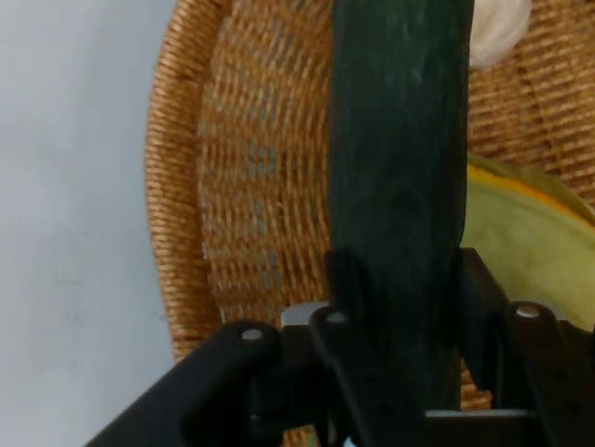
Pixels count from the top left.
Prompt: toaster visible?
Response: no

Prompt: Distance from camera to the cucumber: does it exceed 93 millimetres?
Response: yes

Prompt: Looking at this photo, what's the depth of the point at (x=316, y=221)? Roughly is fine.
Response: 305 millimetres

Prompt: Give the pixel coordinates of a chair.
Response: not in view

